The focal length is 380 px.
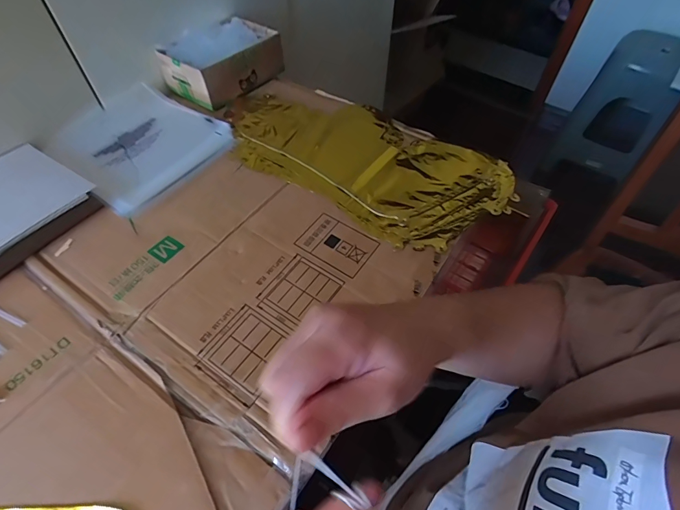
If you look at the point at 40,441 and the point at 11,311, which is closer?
the point at 40,441

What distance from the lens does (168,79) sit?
686 millimetres

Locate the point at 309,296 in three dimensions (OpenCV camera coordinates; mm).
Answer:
(-36, 48, 438)

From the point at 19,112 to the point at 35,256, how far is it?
27.6 centimetres

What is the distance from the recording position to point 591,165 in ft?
6.609

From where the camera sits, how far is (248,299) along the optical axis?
1.419 ft

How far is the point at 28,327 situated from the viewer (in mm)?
413

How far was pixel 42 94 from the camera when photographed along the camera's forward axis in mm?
588

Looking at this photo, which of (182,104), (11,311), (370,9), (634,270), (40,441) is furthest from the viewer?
(370,9)

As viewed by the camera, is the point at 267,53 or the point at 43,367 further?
the point at 267,53

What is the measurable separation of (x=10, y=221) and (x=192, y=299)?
274mm

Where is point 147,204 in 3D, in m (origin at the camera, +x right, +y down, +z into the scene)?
(-0.268, -0.071, 0.526)

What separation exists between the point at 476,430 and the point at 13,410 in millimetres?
523

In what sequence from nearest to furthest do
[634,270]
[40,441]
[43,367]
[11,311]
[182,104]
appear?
1. [40,441]
2. [43,367]
3. [11,311]
4. [182,104]
5. [634,270]

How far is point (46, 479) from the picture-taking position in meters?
0.323

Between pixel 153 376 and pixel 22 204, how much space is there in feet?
1.041

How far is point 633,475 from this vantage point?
0.200 m

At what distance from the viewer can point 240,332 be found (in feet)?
1.340

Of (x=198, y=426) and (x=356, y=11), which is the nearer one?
(x=198, y=426)

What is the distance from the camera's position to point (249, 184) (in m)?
0.543

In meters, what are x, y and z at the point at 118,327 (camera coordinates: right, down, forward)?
(-0.241, 0.079, 0.411)

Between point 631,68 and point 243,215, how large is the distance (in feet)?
7.229

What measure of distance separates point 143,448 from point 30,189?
0.394 meters
